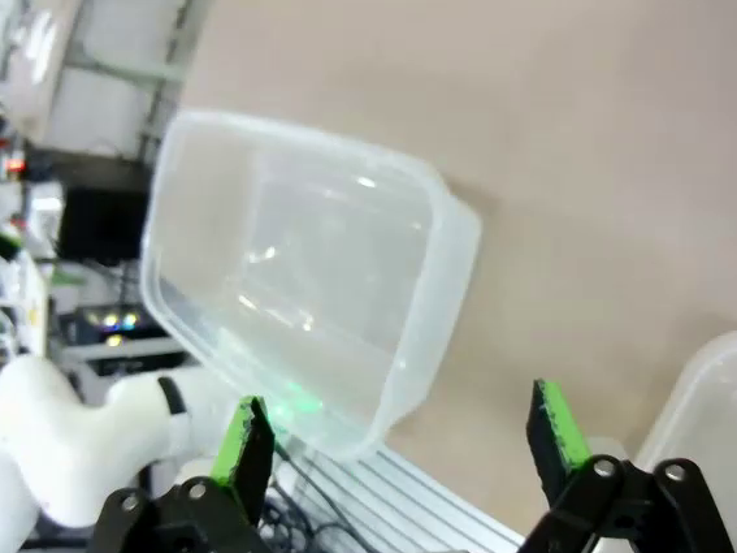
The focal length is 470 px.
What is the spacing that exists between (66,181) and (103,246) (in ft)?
0.814

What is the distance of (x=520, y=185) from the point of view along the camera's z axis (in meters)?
0.332

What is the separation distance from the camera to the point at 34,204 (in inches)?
50.10

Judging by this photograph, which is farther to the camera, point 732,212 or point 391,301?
point 391,301

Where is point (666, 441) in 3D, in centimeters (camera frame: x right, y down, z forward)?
(20.3, 11.2, 26.5)

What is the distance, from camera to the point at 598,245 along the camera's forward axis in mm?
298

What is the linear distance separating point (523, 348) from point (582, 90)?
7.67 inches

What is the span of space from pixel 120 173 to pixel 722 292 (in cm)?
182.3

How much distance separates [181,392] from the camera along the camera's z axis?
56.2 centimetres

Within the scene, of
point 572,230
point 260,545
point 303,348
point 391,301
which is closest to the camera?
point 260,545

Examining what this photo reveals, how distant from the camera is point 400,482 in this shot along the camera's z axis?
1.860ft

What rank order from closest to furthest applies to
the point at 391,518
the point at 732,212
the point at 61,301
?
1. the point at 732,212
2. the point at 391,518
3. the point at 61,301

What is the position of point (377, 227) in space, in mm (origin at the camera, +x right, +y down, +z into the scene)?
(8, -43, 408)

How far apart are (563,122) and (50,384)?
60.0cm

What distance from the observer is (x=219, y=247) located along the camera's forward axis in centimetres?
54.9

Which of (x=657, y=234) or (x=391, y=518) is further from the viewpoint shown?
(x=391, y=518)

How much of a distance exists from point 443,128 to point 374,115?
0.074 meters

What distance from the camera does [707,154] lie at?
0.249 m

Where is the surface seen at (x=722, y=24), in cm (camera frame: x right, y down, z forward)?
(24.6, -18.1, 23.1)

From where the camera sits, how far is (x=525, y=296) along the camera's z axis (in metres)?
0.331

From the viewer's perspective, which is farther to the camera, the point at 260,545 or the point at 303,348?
the point at 303,348

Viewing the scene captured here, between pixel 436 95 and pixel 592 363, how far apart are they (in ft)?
0.804

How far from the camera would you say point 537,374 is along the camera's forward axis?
0.325 metres
